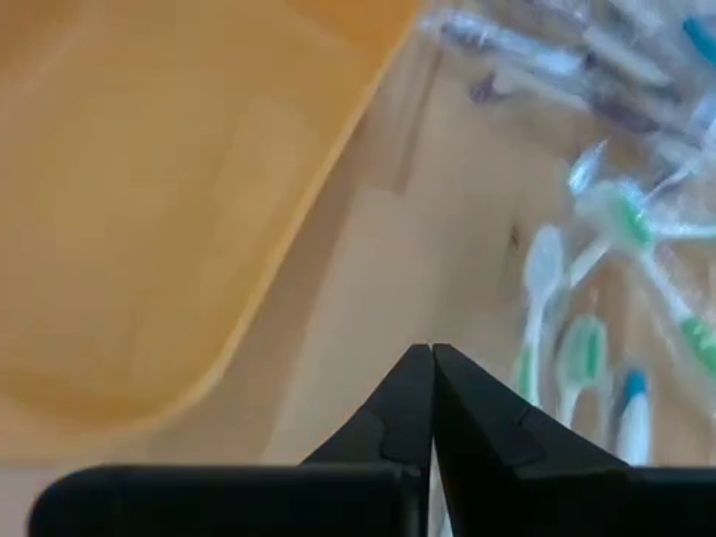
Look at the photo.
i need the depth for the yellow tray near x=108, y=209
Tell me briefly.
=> Depth: 18.3 centimetres.
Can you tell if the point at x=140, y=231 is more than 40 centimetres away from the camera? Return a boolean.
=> false
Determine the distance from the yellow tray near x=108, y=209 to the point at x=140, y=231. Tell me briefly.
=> I'd say 1.4 centimetres.
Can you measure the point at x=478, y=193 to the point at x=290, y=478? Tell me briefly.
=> approx 19.7 centimetres
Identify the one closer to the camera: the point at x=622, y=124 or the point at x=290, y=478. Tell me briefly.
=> Pretty sure it's the point at x=290, y=478.
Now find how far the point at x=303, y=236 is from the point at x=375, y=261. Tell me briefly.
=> roughly 3.0 centimetres
